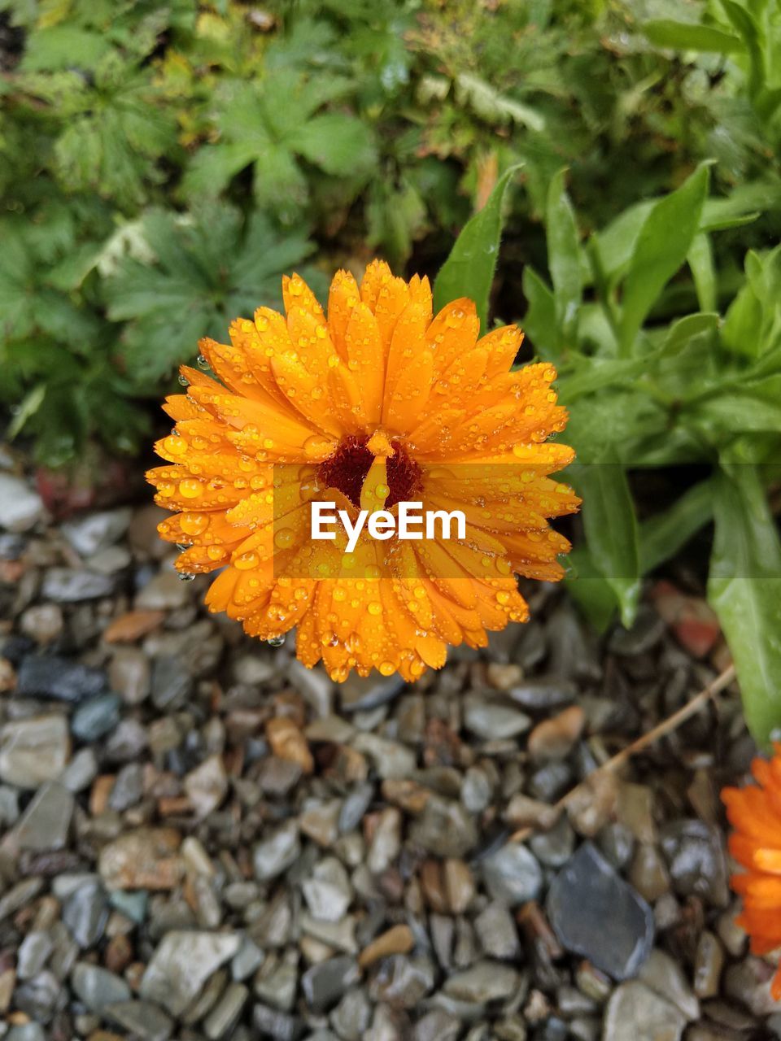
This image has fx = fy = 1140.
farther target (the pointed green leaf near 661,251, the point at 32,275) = The point at 32,275
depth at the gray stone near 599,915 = 23.2 cm
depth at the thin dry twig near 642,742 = 25.3 cm
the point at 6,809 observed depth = 24.4 cm
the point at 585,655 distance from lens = 26.3 cm
